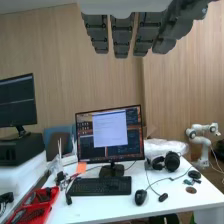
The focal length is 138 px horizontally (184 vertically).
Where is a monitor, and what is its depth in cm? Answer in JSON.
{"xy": [110, 134], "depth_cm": 109.9}
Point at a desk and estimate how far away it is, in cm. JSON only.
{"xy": [154, 210], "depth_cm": 73.4}
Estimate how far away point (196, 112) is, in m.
2.599
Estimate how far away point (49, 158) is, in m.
2.333
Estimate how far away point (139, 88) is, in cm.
269.3
